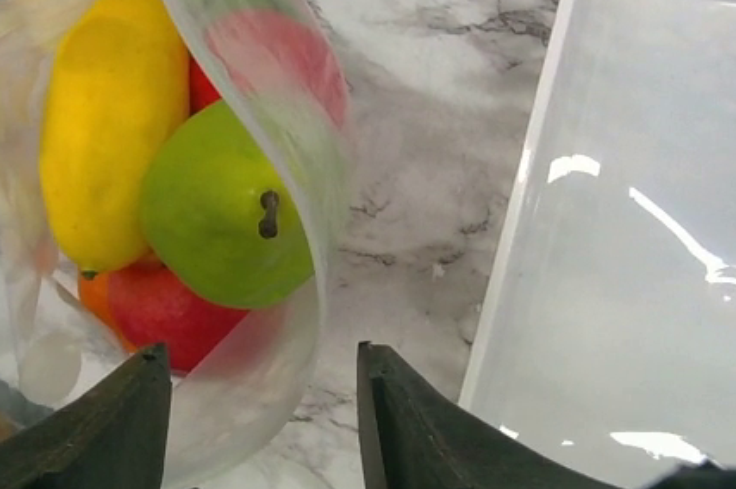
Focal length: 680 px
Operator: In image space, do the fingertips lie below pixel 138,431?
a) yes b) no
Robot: b) no
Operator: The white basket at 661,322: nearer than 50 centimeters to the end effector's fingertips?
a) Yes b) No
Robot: a) Yes
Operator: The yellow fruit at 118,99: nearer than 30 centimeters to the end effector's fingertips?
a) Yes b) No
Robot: a) Yes
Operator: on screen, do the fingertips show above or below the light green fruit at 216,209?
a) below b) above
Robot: a) below
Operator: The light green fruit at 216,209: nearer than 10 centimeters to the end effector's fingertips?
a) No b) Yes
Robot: b) Yes
